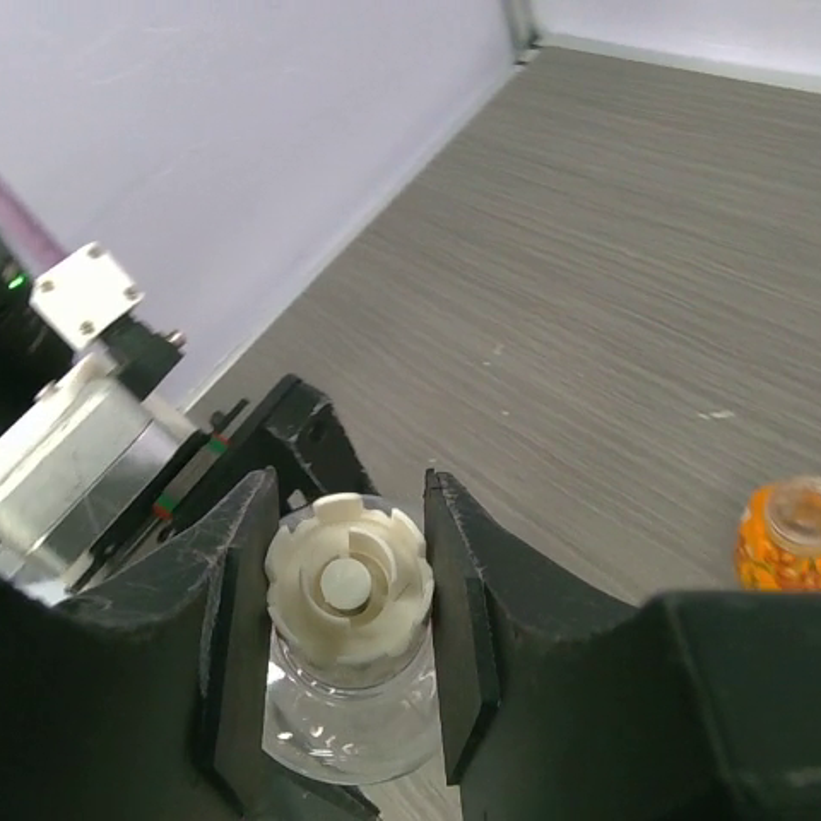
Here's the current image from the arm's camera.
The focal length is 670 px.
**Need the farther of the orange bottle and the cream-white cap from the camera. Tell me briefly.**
The orange bottle lies farther out.

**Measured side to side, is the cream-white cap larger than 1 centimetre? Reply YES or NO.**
YES

